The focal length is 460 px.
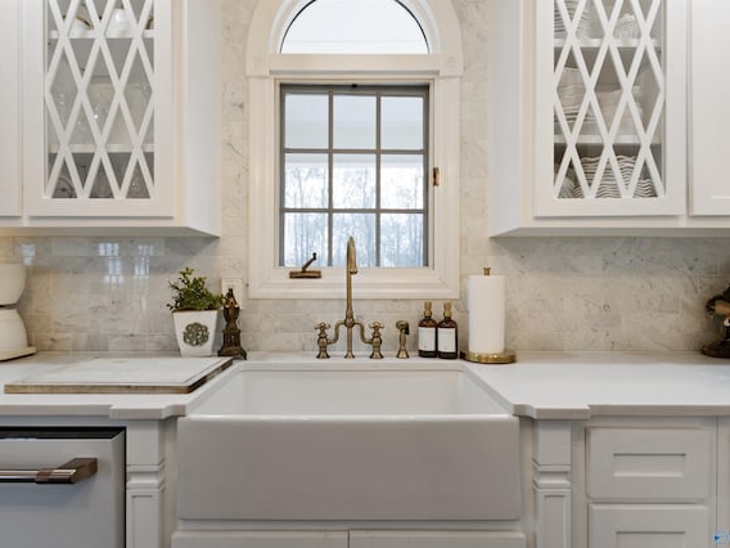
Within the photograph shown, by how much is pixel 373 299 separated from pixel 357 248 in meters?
0.24

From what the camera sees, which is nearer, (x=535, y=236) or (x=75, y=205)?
(x=75, y=205)

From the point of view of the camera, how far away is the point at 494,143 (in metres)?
1.74

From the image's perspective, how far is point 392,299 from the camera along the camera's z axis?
5.87 ft

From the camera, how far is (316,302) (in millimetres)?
1790

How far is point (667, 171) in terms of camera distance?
1.44 metres

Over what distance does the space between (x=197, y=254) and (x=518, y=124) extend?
124 cm

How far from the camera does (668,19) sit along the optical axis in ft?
4.75

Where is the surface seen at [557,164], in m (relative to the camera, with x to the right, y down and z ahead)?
(0.61, -0.35, 1.47)

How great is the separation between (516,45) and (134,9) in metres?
1.21

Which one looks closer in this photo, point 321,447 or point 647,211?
point 321,447

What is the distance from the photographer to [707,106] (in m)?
1.45

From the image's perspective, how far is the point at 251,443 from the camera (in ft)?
3.38

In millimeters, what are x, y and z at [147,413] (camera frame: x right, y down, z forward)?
(-493, 315, 1022)

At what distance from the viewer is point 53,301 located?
174 cm

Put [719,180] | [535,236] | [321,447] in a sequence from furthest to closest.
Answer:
1. [535,236]
2. [719,180]
3. [321,447]

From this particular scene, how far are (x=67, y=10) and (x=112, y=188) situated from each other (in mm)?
577

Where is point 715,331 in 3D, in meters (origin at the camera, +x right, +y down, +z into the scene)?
(1.37, 0.22, 1.82)

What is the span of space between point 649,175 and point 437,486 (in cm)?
116

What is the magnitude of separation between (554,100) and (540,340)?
0.88m

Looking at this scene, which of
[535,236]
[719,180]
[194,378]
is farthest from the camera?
[535,236]

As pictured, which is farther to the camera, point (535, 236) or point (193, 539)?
point (535, 236)

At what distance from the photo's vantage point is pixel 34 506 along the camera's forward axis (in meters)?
1.01
